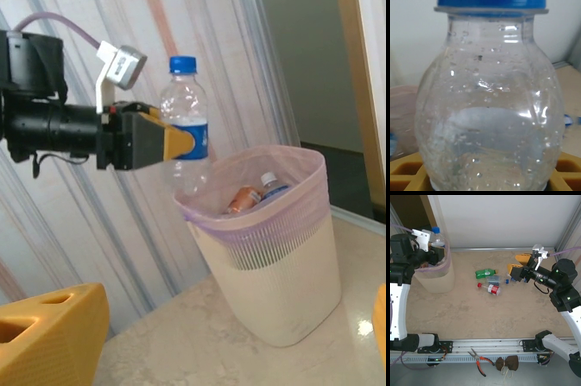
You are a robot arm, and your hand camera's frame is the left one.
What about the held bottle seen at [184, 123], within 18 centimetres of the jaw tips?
nope
